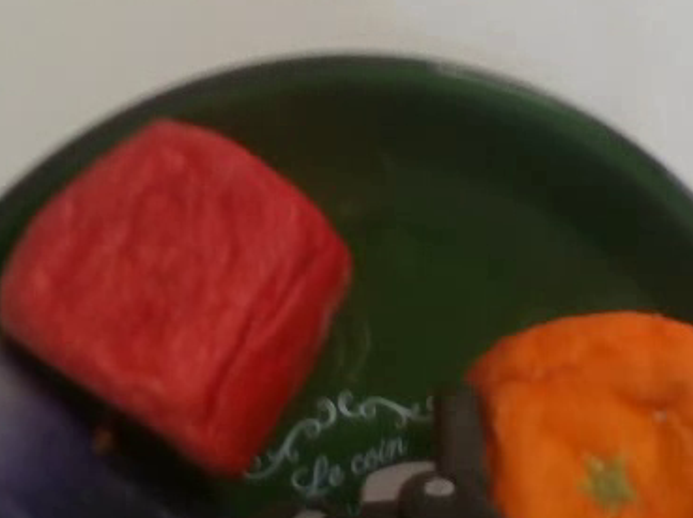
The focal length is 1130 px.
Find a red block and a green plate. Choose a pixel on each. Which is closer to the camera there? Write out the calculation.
Red block: pixel (177, 282), depth ≈ 23.2 cm
Green plate: pixel (494, 213), depth ≈ 28.6 cm
Comparison: 23.2 < 28.6
Answer: red block
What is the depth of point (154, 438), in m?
0.248
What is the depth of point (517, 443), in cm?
16.5
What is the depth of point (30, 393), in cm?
24.7
